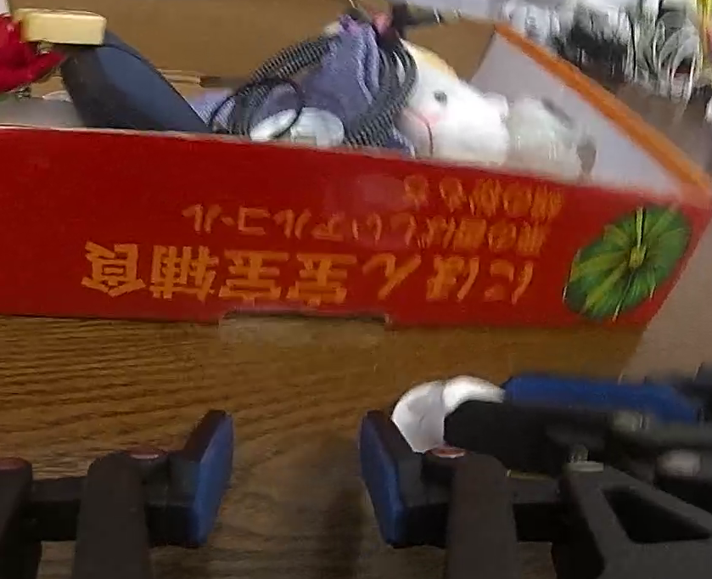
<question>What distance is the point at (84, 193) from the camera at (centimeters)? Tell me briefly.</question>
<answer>The point at (84, 193) is at a depth of 16.3 centimeters.</answer>
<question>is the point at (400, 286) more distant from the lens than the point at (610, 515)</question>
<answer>yes</answer>
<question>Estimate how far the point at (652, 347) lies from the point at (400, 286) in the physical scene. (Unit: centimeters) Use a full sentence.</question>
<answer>In the real scene, the point at (400, 286) and the point at (652, 347) are separated by 13.0 centimeters, point to point.</answer>
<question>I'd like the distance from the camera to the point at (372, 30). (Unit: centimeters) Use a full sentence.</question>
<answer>The range from the camera to the point at (372, 30) is 25.3 centimeters.</answer>
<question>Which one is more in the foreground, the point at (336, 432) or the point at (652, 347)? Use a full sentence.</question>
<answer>Depth-wise, of the point at (336, 432) and the point at (652, 347), the nearer is the point at (336, 432).</answer>
